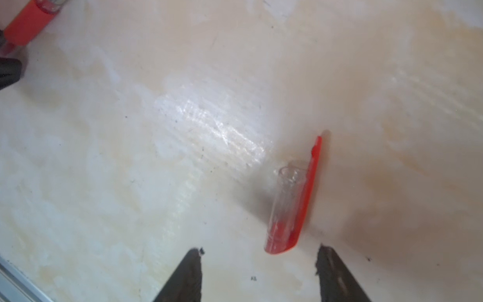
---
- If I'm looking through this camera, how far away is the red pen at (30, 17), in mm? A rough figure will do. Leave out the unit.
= 128
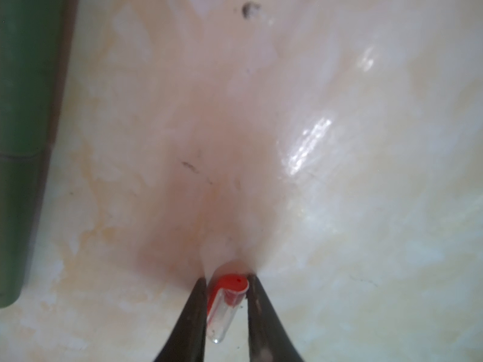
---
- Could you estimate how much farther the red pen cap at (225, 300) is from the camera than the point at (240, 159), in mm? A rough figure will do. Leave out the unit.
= 26
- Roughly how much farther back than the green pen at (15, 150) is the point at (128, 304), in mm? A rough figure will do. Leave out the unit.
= 48
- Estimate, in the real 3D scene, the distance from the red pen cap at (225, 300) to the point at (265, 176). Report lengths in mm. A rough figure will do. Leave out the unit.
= 60
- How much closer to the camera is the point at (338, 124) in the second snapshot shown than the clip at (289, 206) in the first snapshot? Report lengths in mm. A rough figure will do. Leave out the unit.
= 47
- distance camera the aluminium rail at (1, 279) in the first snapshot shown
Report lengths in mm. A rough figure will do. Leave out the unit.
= 233
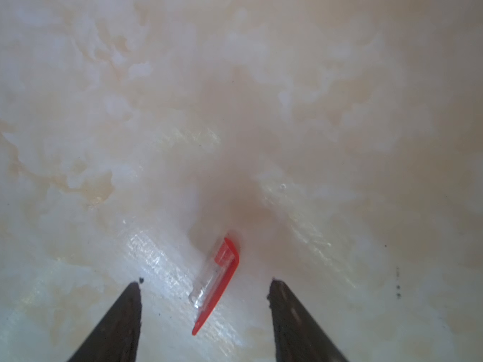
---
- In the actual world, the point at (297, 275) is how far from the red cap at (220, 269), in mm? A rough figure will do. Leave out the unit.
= 39
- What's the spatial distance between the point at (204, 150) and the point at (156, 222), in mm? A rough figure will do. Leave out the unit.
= 46
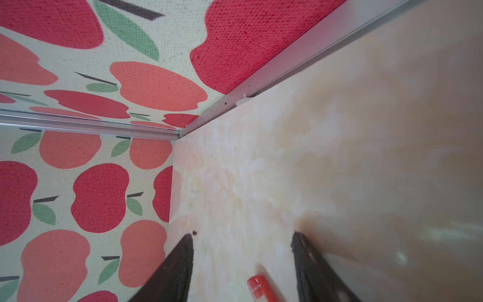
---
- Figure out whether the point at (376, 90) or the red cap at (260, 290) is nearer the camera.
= point at (376, 90)
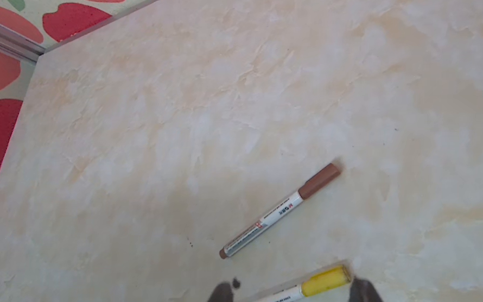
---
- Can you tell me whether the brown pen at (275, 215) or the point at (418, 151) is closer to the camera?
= point at (418, 151)
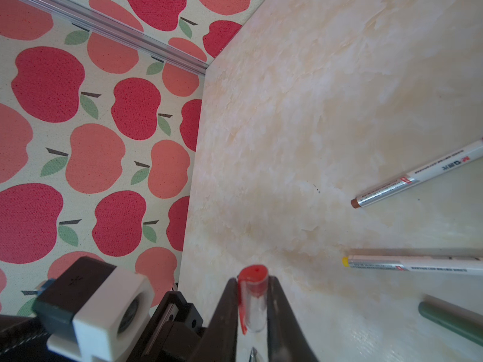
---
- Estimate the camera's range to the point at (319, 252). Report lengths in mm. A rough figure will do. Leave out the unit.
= 237
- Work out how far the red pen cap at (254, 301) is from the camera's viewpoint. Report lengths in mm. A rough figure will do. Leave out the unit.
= 92
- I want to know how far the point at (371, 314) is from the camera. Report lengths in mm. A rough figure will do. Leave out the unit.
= 183
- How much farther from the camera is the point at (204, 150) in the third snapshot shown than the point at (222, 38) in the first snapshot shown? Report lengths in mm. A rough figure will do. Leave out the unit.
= 21
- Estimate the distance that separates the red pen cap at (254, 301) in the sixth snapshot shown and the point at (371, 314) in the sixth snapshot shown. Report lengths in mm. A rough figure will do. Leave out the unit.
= 158
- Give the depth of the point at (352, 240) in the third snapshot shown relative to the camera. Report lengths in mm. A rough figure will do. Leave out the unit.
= 131
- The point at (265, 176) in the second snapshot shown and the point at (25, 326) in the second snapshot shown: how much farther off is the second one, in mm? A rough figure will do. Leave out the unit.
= 33
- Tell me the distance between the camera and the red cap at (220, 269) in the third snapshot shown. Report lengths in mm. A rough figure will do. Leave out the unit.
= 132
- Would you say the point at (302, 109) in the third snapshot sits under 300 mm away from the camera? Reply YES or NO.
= YES
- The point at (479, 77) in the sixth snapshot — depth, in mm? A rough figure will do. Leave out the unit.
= 134
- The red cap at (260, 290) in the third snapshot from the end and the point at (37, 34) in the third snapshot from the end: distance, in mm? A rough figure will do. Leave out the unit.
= 287
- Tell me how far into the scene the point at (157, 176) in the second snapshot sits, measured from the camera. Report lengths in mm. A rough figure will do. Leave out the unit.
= 71
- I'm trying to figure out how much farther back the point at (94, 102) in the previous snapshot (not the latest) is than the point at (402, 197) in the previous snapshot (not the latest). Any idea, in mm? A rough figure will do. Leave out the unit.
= 340
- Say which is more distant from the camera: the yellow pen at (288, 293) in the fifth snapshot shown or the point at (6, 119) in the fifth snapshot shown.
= point at (6, 119) in the fifth snapshot shown
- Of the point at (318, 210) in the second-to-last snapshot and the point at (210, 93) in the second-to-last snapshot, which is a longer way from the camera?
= point at (210, 93) in the second-to-last snapshot
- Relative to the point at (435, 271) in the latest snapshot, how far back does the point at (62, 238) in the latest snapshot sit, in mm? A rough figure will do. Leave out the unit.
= 442
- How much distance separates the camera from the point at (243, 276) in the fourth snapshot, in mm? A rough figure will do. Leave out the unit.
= 151
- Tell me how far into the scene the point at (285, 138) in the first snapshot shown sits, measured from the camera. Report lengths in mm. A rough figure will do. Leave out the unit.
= 105
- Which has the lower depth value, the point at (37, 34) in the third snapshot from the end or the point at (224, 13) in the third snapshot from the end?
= point at (224, 13) in the third snapshot from the end
